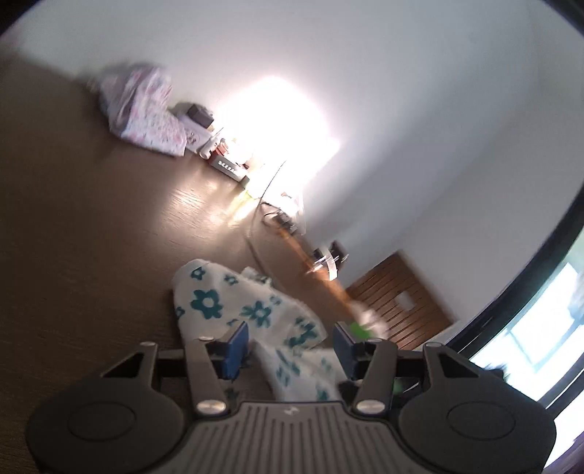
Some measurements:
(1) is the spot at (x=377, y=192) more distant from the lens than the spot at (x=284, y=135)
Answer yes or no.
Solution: Yes
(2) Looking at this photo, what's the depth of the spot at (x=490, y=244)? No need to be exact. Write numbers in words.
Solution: One thousand forty-one millimetres
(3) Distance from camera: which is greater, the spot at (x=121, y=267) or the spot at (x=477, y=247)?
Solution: The spot at (x=477, y=247)
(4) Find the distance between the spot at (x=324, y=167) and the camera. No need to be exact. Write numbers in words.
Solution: Nine hundred three millimetres
